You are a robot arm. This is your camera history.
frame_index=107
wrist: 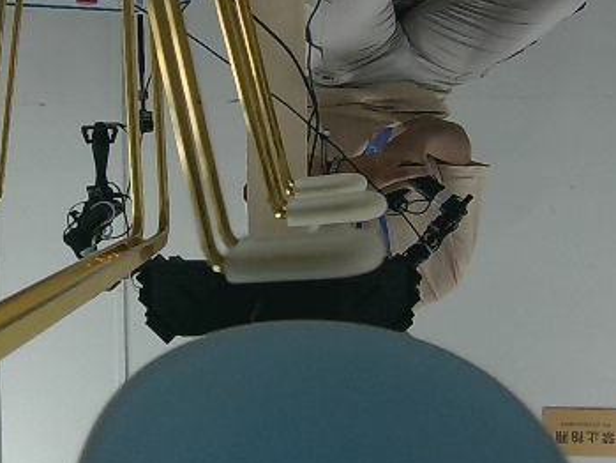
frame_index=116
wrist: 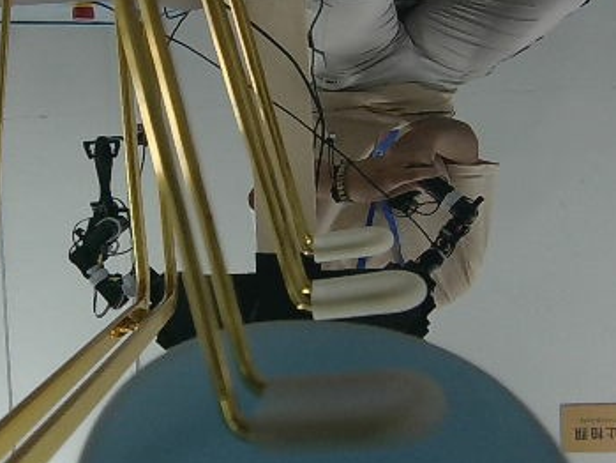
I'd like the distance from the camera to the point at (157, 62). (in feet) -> 0.4 feet
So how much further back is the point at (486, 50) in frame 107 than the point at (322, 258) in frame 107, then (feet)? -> 4.8 feet
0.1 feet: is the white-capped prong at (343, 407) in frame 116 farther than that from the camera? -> yes
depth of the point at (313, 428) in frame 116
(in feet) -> 0.4 feet
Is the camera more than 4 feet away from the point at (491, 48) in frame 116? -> yes
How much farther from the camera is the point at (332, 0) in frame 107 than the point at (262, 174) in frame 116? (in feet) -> 4.0 feet
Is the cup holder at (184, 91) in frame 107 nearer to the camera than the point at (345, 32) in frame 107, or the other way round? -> the cup holder at (184, 91) in frame 107
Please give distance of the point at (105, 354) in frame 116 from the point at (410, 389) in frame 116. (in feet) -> 0.3 feet
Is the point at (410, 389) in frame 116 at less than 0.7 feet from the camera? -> yes
